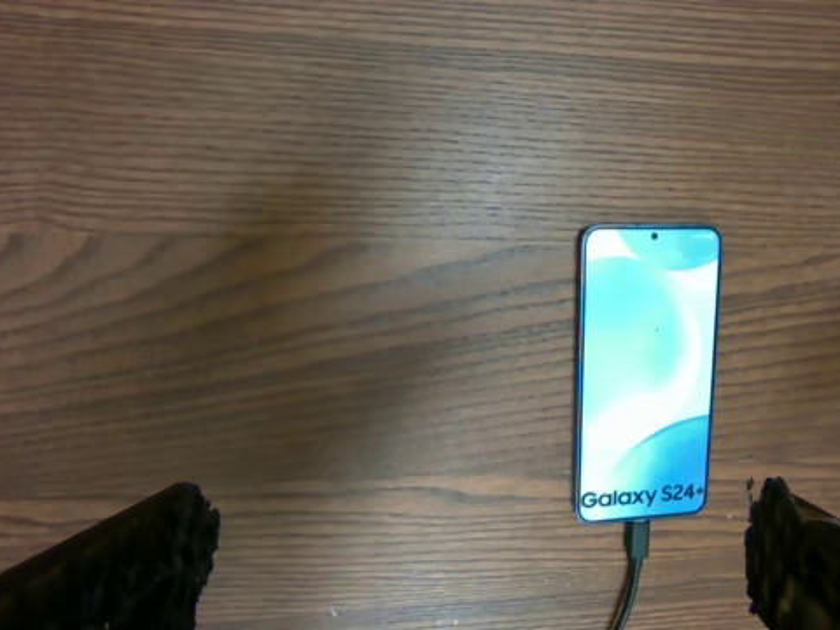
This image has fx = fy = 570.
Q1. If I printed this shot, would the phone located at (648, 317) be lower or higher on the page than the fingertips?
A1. higher

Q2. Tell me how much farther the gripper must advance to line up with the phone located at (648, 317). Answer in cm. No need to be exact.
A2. 19

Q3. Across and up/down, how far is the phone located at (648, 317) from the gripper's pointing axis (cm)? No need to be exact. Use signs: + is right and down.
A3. (+8, +6)

